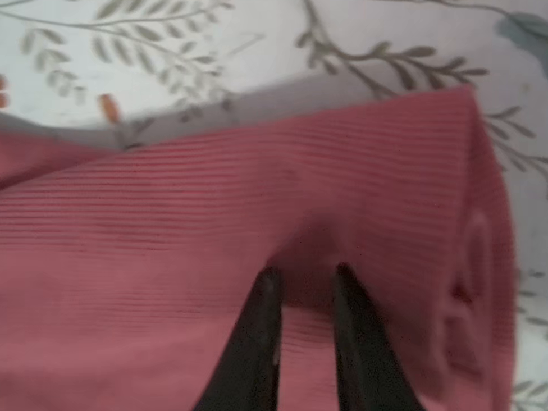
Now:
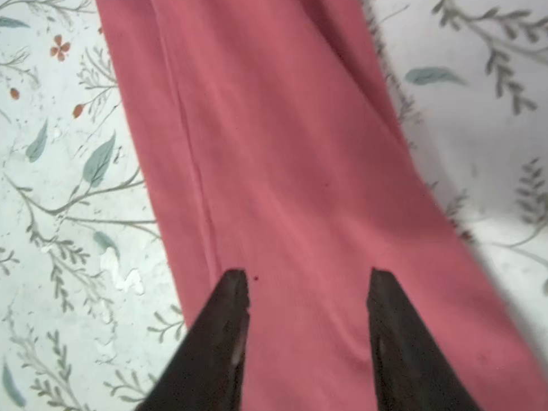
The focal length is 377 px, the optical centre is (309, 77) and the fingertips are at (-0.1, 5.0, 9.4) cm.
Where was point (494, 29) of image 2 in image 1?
[383, 74]
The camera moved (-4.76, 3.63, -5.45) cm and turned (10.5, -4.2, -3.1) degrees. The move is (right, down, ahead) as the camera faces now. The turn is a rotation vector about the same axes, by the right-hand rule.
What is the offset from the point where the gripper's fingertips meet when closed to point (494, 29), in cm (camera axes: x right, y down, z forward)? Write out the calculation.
Match in image 1: (383, 74)
Lens distortion: small
Without the rotation = (383, 74) rotated by (-10.5, 4.2, 3.1) degrees = (412, 149)
Shift in y = 149 - 29 = 120 px
Pixels from centre = 149 - 77 = 72 px
Depth = (focal length * move down - pixels from centre * move ahead) / shift = (377 * 3.63 - 72 * (-5.45)) / 120 = (1368.51 - (-392.4)) / 120 = 1760.91 / 120 = 14.7 cm
Right of the camera = (x - centre x) * depth / focal length = (494 - 309) * 14.7 / 377 = 7.2 cm
Down from the camera = (y - centre y) * depth / focal length = (29 - 77) * 14.7 / 377 = -1.9 cm
From the fingertips = (right, down, depth) - fingertips = (7.2, -1.9, 14.7) - (-0.1, 5.0, 9.4) = (7.3, -6.9, 5.3) cm
Would the fingertips close on that exact spot? no
